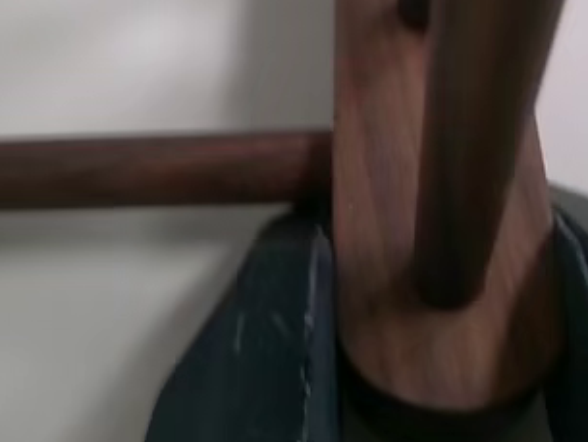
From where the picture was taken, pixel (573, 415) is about 0.07 meters away.
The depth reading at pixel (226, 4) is 0.13 meters.
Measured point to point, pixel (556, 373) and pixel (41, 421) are 0.06 meters apart.
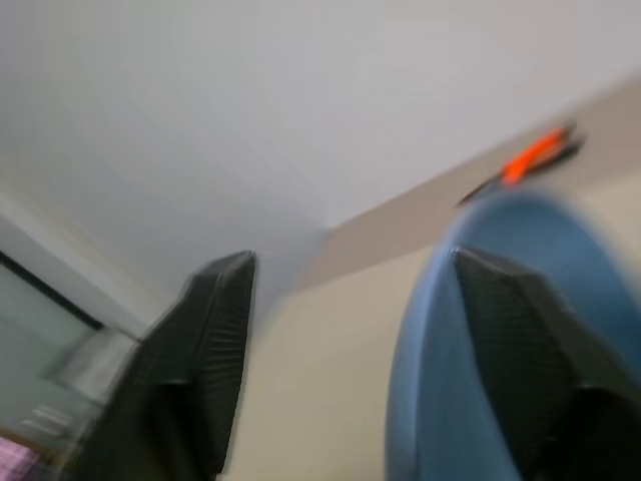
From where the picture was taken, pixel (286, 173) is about 0.83 meters away.
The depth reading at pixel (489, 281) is 0.08 meters.
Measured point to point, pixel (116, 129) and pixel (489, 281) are 1.00 meters apart.
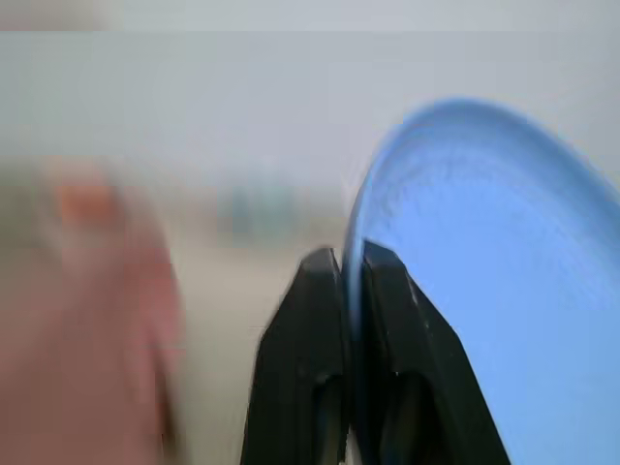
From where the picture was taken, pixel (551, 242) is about 0.18 meters away.
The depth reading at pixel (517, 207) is 0.17 meters.
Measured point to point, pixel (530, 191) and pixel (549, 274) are 0.04 meters apart.
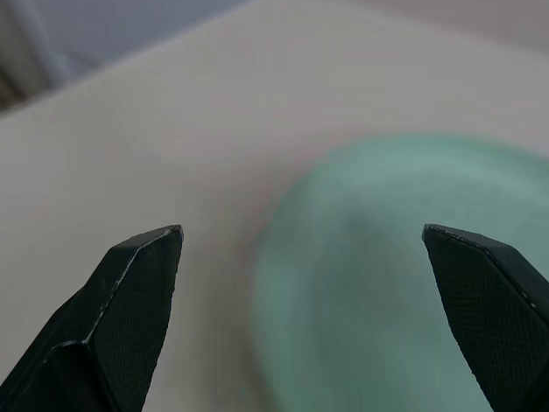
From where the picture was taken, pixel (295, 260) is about 0.16 meters away.
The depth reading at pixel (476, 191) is 0.20 meters.
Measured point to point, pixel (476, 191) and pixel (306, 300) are 0.12 meters apart.
